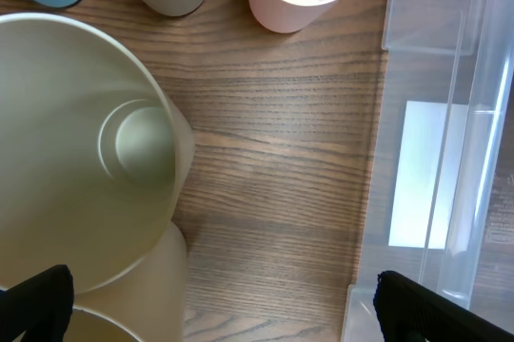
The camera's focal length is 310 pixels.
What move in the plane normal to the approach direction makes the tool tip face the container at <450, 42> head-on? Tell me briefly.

0.181m to the right and 0.058m up.

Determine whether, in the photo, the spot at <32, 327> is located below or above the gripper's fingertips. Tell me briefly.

The spot at <32, 327> appears below the gripper's fingertips in the photo.

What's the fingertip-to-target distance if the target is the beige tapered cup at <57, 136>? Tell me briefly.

About 0.143m straight-line.

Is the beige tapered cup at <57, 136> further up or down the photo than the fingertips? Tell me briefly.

The beige tapered cup at <57, 136> is further up in the photo.

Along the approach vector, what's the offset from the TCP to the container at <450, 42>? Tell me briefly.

0.198m along the approach axis.

